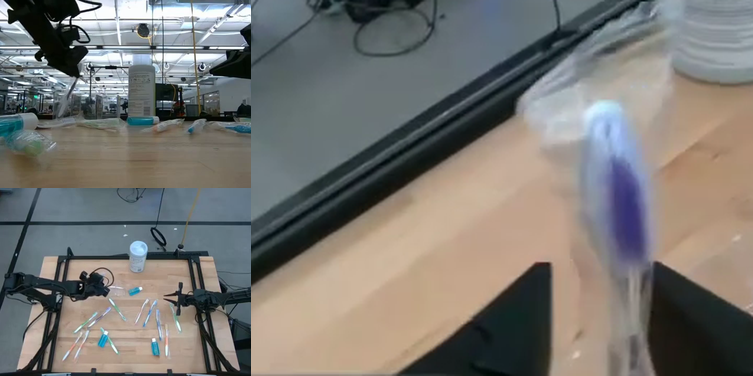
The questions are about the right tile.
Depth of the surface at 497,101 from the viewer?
34.2 centimetres.
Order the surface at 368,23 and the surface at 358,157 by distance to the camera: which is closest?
The surface at 358,157.
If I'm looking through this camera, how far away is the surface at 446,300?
28.0 centimetres.
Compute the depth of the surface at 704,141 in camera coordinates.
28.5 centimetres.
